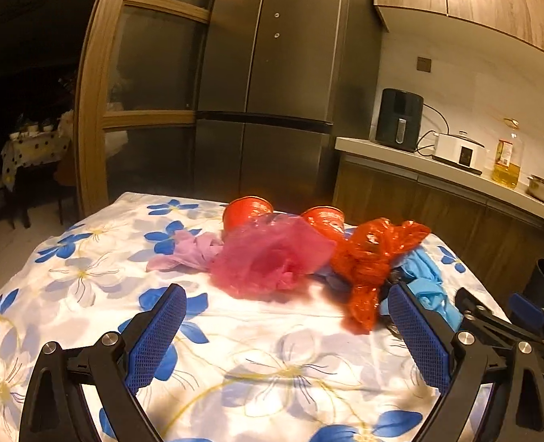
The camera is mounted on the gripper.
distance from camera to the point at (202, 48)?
Approximately 1.03 m.
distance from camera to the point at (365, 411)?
Approximately 0.14 m.
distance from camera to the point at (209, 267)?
Approximately 0.28 m.
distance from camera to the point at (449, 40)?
Approximately 0.81 m.
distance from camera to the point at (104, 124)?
Approximately 0.80 m.
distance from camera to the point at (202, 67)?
Approximately 1.03 m.
